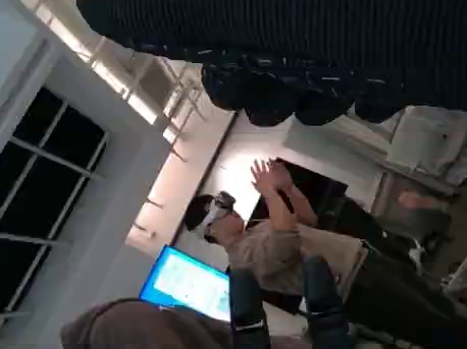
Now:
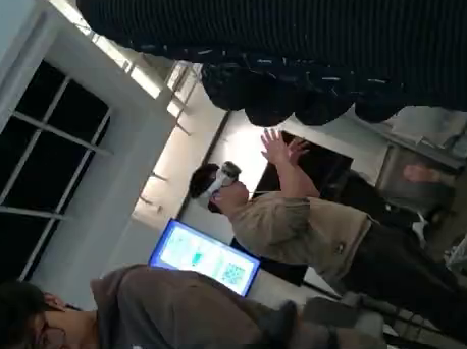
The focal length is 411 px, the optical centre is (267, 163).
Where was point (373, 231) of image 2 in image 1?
[370, 261]
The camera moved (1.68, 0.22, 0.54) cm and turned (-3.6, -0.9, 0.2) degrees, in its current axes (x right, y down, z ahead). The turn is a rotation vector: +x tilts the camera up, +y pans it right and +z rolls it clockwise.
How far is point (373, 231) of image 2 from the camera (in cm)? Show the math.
Match in image 1: (370, 261)
Lens distortion: small
Corrected for the turn = (370, 261) rotated by (3.6, 0.9, -0.2) degrees = (376, 234)
Disparity in x = 376 − 373 = 3 px, too small to triangulate
Depth by eye ≈ 136.6 cm
